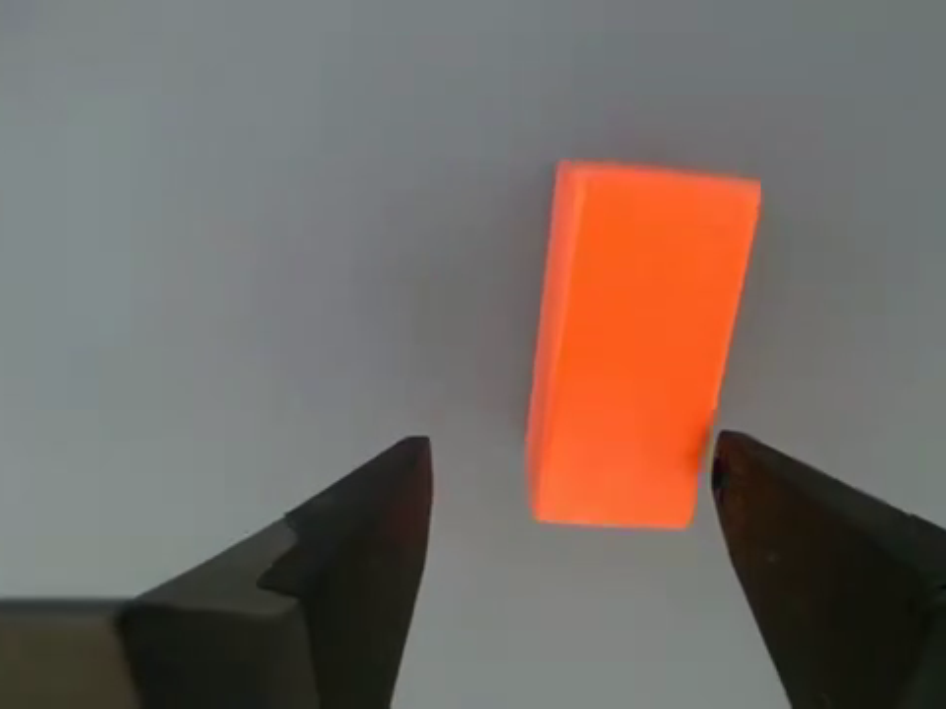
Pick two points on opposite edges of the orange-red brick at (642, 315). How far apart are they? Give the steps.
True size ≈ 6.7 cm
Edges: (617, 527), (660, 169)
Size in pixels = √((660 - 617)² + (527 - 169)²) = 361 px
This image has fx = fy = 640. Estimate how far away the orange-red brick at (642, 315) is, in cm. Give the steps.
Depth = focal length × true size / size in pixels = 640 × 6.7 / 361 = 11.9 cm
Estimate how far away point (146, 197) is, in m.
0.131
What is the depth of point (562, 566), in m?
0.164
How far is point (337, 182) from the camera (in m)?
0.131
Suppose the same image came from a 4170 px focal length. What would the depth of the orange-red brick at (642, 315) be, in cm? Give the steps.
Depth = focal length × true size / size in pixels = 4170 × 6.7 / 361 = 77.4 cm
